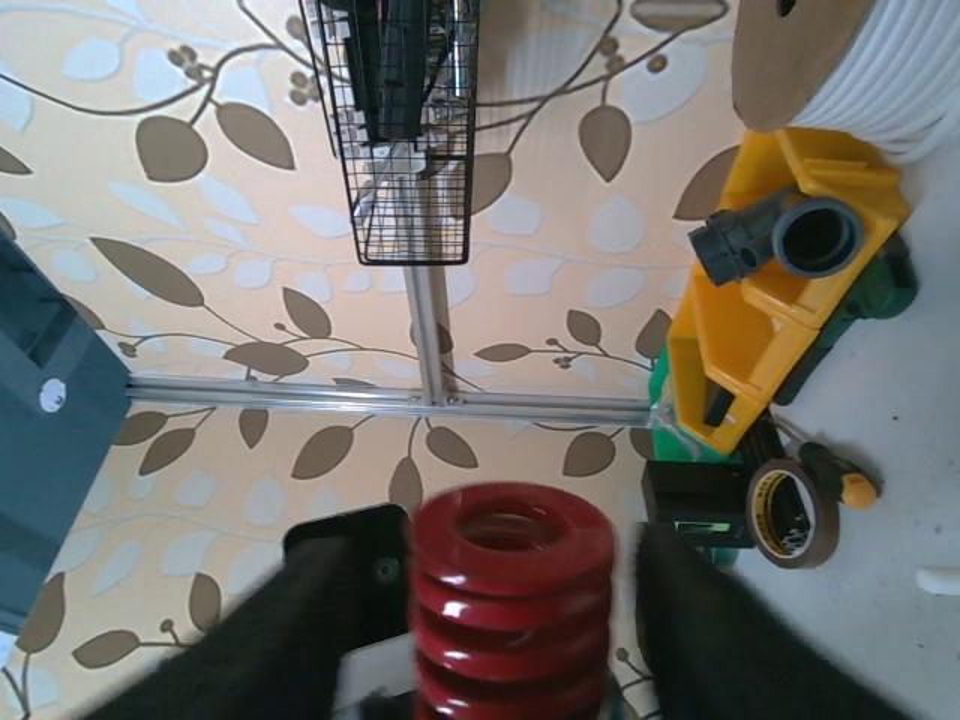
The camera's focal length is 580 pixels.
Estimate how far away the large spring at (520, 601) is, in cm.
8.5
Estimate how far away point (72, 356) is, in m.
2.307
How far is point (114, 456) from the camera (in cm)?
92.2
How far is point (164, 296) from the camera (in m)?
0.804
